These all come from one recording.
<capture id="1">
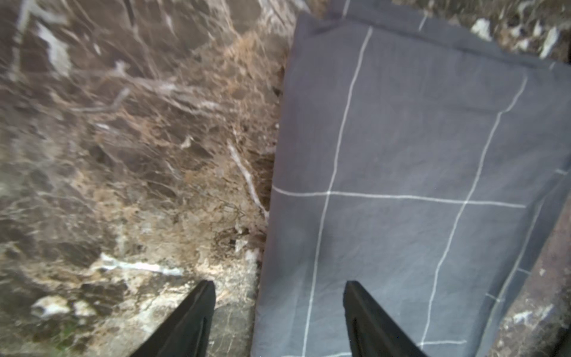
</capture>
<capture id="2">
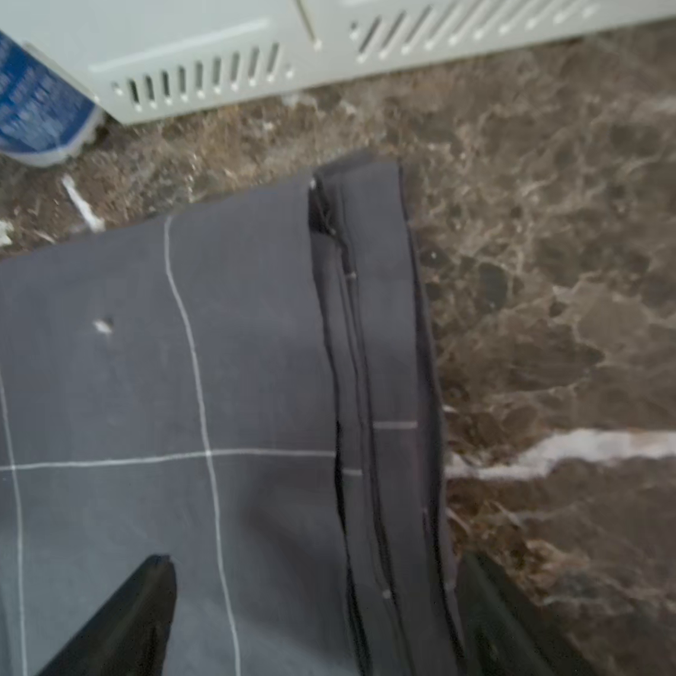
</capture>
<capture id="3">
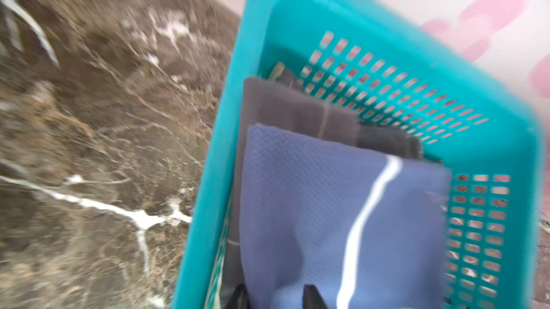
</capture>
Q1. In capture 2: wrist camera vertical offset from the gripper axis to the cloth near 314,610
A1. Should be 1 in down.

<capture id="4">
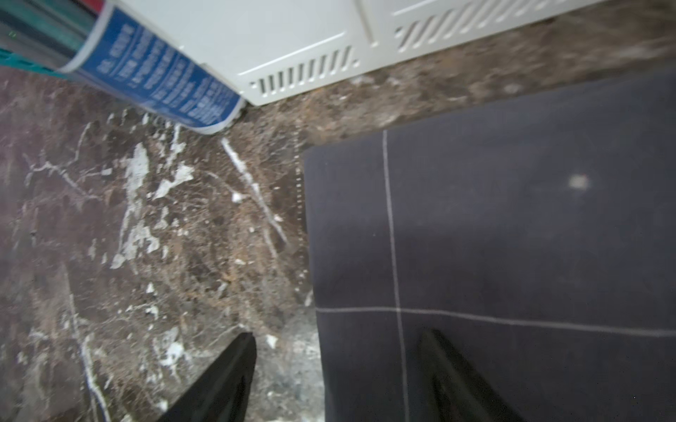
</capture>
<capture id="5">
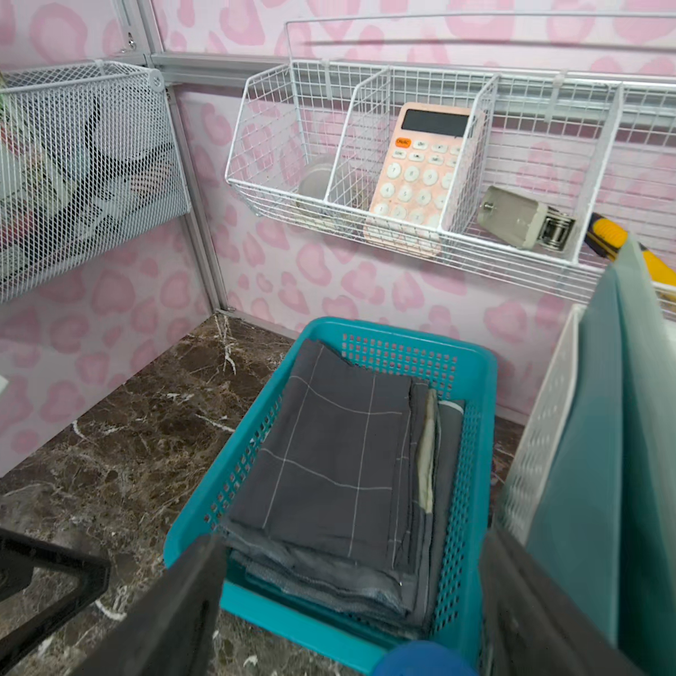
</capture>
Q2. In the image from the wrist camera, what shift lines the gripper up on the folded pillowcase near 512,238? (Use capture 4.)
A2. Move the gripper 3 in right and 2 in up.

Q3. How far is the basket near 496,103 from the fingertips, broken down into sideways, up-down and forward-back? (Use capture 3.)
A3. Estimate: 6 in right, 3 in up and 4 in forward.

